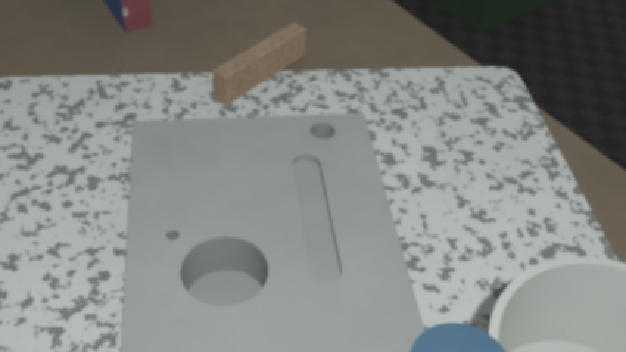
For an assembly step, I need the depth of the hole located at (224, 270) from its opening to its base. 0.03 meters.
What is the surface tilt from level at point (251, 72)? 89 deg.
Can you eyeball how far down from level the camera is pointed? 45 deg.
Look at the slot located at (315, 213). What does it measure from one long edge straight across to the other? 0.02 meters.
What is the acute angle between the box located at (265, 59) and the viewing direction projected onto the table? 36 deg.
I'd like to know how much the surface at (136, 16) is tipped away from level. 90 deg.
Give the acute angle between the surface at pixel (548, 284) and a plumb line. 6 deg.
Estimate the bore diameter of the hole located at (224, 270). 0.05 meters.
